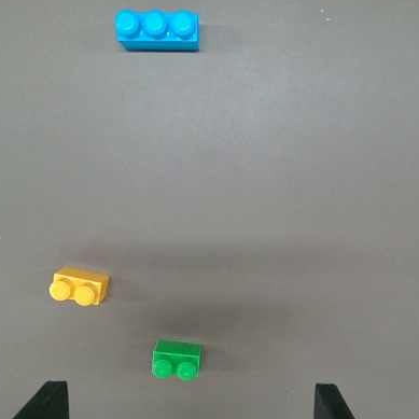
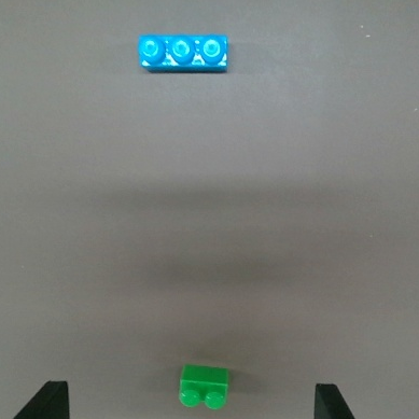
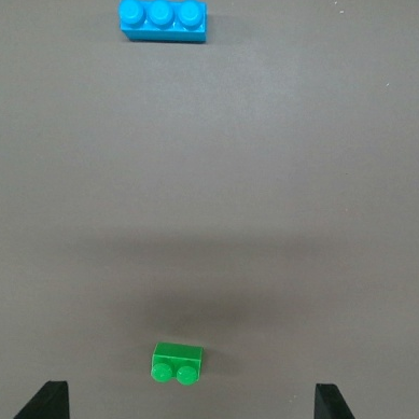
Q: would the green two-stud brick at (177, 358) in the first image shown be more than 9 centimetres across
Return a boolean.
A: false
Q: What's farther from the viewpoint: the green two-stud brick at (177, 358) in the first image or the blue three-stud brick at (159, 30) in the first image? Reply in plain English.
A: It would be the green two-stud brick.
